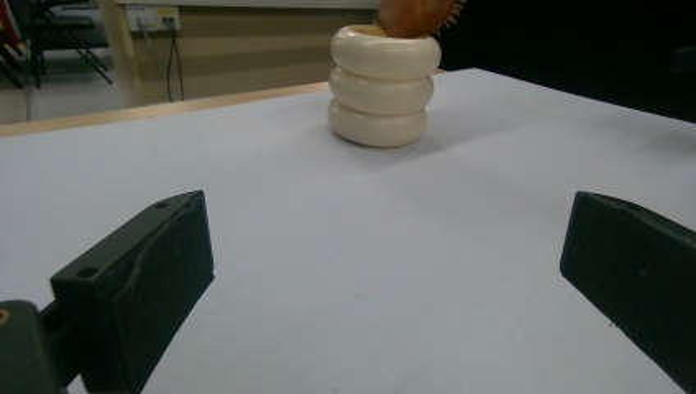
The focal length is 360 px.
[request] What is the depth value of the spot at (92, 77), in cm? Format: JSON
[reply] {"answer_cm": 284.8}
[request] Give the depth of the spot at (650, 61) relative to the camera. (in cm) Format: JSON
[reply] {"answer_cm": 69.6}
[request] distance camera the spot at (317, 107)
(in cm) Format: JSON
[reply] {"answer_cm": 44.3}
